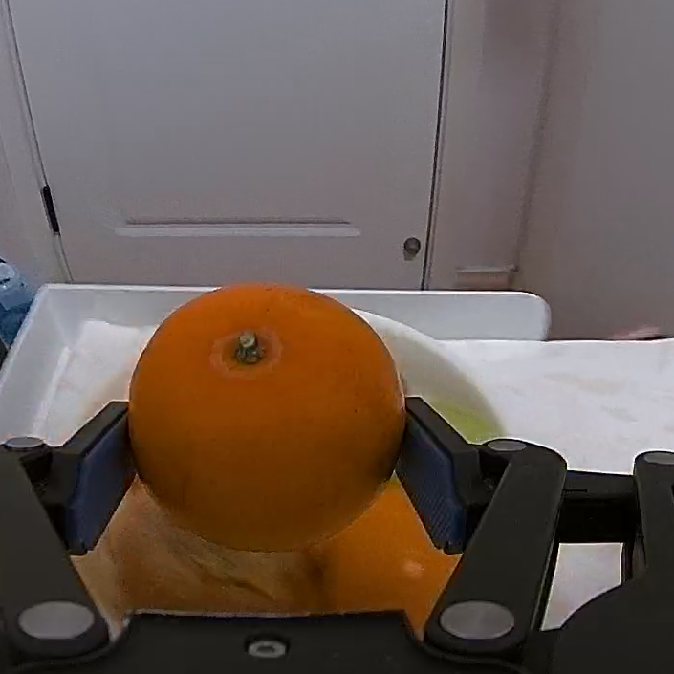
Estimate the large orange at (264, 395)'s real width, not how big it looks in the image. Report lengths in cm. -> about 5.2 centimeters
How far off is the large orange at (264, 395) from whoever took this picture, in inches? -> about 4.9 inches
